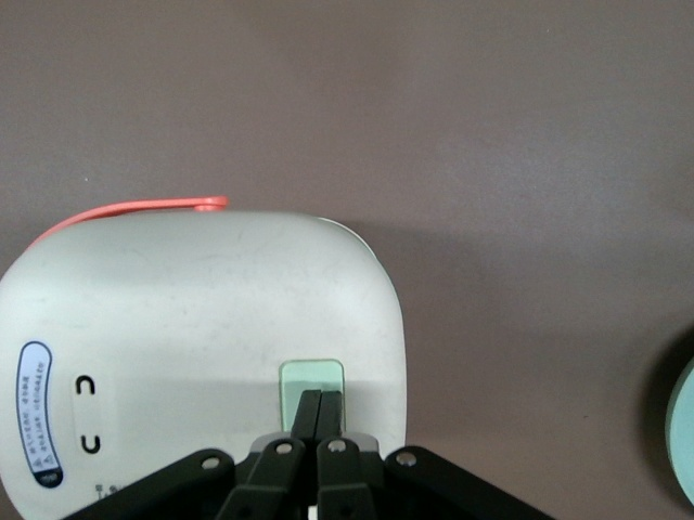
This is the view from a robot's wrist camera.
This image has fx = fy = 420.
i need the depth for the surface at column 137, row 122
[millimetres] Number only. 336
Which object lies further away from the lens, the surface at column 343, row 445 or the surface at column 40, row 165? surface at column 40, row 165
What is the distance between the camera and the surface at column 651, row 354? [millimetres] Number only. 341
